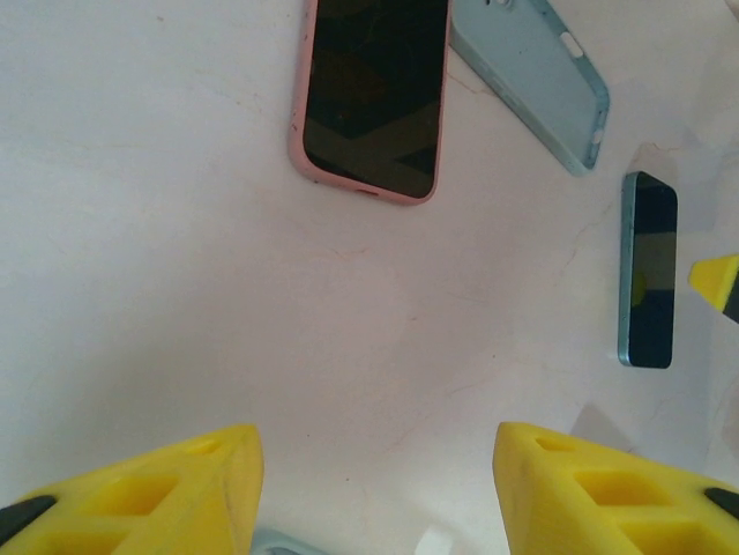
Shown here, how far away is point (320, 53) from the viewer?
18.1 centimetres

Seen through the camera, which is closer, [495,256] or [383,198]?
[383,198]

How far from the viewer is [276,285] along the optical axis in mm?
178

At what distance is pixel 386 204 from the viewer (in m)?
0.210

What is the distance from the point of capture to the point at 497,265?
9.98 inches

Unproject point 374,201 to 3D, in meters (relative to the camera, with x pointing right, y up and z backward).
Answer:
(0.002, 0.034, -0.207)

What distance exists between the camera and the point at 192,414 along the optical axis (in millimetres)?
157

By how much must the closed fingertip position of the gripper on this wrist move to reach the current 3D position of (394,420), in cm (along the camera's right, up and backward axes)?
(0.9, -3.1, -11.4)

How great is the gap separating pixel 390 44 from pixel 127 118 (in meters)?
0.116

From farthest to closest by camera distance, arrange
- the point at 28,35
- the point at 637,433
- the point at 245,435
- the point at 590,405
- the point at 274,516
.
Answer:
the point at 637,433
the point at 590,405
the point at 274,516
the point at 28,35
the point at 245,435

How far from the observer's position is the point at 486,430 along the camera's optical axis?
0.242 meters

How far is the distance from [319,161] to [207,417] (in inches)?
4.11

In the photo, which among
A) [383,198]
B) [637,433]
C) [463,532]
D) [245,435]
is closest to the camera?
[245,435]

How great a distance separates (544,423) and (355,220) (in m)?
0.174

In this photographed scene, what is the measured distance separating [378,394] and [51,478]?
0.120 meters

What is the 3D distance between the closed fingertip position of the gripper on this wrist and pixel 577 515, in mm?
43

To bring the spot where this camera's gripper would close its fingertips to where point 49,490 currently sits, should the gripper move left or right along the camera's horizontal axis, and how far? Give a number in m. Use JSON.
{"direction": "left", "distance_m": 0.049}

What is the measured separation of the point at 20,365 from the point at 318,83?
14.0cm

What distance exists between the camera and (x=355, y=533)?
0.192 meters

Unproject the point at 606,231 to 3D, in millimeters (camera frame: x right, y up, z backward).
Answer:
(170, 32, -324)

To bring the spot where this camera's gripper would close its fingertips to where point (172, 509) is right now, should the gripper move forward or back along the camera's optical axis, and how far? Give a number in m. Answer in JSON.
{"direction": "back", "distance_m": 0.032}

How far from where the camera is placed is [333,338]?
191 millimetres

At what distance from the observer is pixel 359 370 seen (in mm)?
198

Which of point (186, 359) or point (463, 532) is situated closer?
point (186, 359)

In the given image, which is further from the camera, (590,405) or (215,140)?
(590,405)

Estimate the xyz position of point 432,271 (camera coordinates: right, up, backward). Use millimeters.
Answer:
(31, 3, -225)

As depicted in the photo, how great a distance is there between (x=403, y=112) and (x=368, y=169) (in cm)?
3.5
